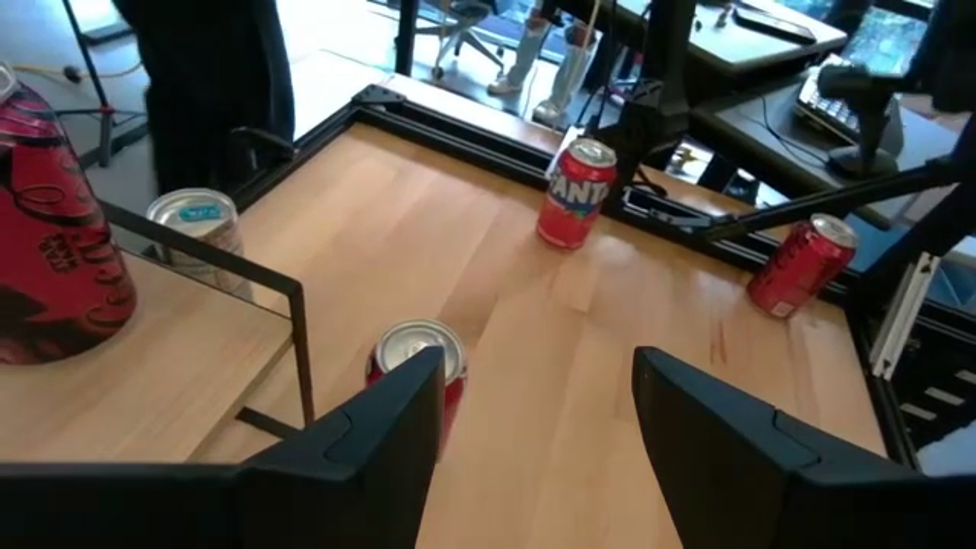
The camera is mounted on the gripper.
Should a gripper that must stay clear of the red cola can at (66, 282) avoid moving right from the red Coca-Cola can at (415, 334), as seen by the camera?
no
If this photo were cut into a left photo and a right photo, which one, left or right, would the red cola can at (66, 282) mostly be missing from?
right
